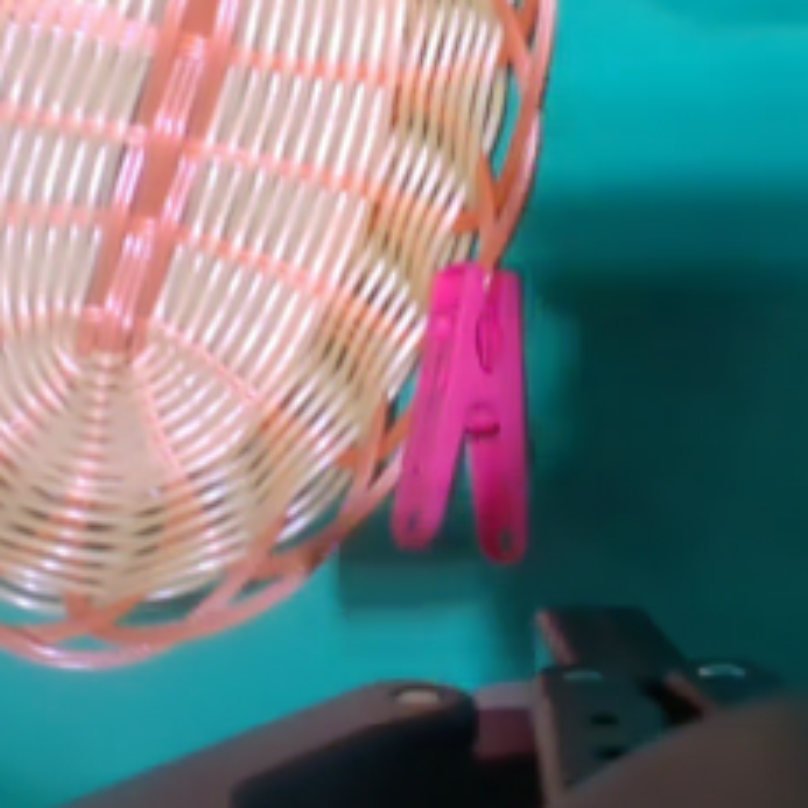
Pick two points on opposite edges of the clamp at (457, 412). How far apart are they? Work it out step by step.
Real span ~ 2.2 cm
Endpoints: (410, 412), (522, 412)
Span in the image = 522 - 410 = 112 px
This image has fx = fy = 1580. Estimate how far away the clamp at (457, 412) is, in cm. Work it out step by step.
Depth = focal length * real span / span in the image = 1580 * 2.2 / 112 = 31.0 cm
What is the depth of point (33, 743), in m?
0.377
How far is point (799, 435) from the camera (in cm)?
34.7
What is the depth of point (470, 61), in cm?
31.6
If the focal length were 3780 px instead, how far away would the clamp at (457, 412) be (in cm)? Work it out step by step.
Depth = focal length * real span / span in the image = 3780 * 2.2 / 112 = 74.2 cm
